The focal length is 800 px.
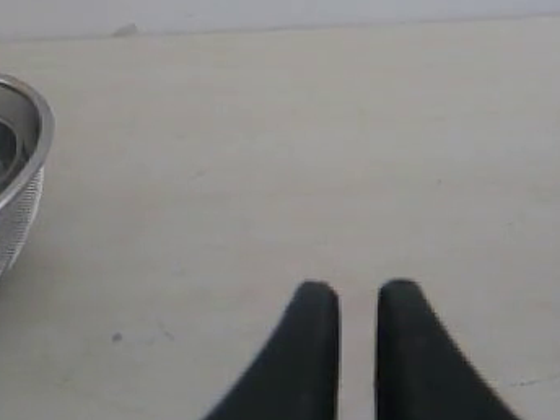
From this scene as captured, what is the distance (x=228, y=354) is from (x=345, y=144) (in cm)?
19.0

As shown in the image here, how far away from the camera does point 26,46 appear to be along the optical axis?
707 mm

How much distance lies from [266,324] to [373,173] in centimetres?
13.9

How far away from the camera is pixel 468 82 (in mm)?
580

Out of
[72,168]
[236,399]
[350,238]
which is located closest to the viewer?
[236,399]

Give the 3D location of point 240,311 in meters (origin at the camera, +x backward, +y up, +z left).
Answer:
(-0.408, -0.050, 0.019)

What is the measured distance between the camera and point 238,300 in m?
0.415

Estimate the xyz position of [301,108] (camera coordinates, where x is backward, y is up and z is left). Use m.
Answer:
(-0.573, 0.073, -0.015)

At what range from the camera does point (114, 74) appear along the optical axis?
649 millimetres

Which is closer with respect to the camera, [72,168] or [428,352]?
[428,352]

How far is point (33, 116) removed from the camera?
43.3 centimetres

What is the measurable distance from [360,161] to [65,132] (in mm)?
210

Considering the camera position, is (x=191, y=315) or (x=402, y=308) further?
(x=191, y=315)

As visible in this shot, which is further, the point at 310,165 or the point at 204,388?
the point at 310,165

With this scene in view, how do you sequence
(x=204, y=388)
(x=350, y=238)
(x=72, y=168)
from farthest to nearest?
(x=72, y=168)
(x=350, y=238)
(x=204, y=388)

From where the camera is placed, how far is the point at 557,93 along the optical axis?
55.3 centimetres

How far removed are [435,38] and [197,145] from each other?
0.766 feet

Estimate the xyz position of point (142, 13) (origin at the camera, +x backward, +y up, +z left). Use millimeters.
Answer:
(-693, 169, 118)

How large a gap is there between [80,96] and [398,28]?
0.872ft

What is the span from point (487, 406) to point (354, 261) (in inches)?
13.61

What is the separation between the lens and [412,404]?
0.085m

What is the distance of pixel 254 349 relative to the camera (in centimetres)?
38.7

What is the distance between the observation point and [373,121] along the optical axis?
0.548m
